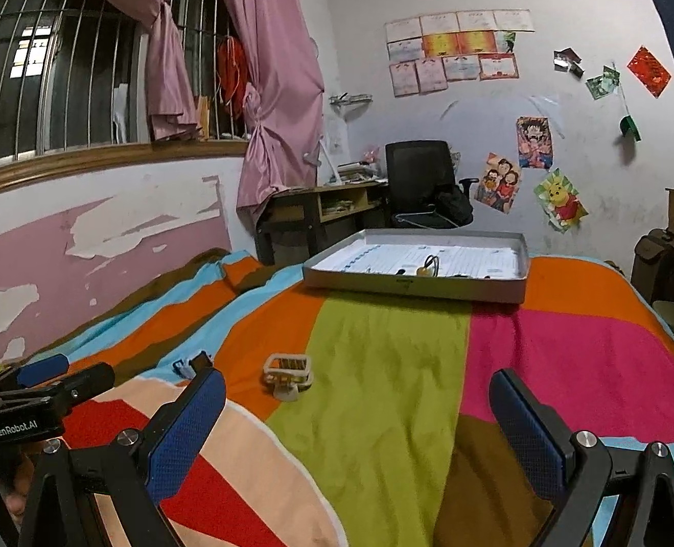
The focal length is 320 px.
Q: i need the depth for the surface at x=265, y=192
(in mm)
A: From the lens, the surface at x=265, y=192 is about 1406 mm away.
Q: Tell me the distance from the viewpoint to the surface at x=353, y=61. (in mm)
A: The surface at x=353, y=61 appears at a camera distance of 2141 mm.
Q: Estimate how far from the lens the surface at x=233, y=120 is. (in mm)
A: The z-distance from the camera to the surface at x=233, y=120 is 1402 mm.
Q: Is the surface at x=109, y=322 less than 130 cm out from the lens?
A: yes
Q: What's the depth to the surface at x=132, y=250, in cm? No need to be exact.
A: The distance between the lens and the surface at x=132, y=250 is 96 cm.
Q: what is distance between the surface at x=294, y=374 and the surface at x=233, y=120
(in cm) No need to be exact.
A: Going straight from the surface at x=294, y=374 to the surface at x=233, y=120 covers 145 cm.
